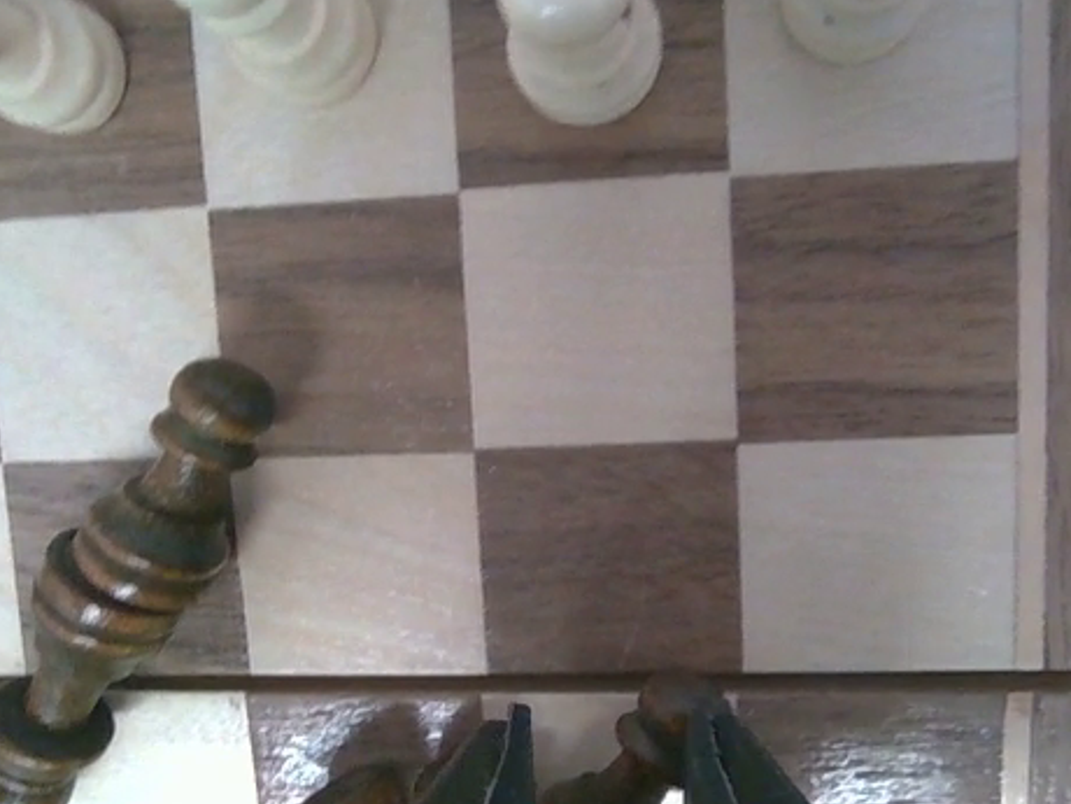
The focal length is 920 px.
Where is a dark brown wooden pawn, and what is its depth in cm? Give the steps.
Position in the image: (117, 581)
Endpoints: (43, 566), (162, 644)
Span in pixels = √((162 − 43)² + (644 − 566)²) = 142 px
True span ≈ 1.5 cm
Distance = focal length × true span ÷ span in pixels = 920 × 1.5 ÷ 142 = 9.7 cm
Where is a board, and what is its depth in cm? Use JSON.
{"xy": [802, 367], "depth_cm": 10.2}
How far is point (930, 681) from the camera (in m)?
0.106
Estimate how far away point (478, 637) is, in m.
0.110
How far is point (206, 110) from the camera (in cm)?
10.6
